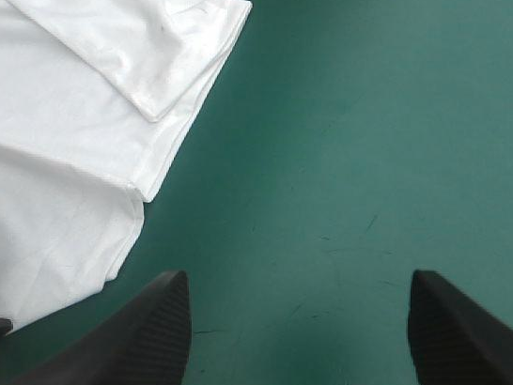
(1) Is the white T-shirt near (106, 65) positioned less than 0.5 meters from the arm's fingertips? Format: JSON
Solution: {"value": true}
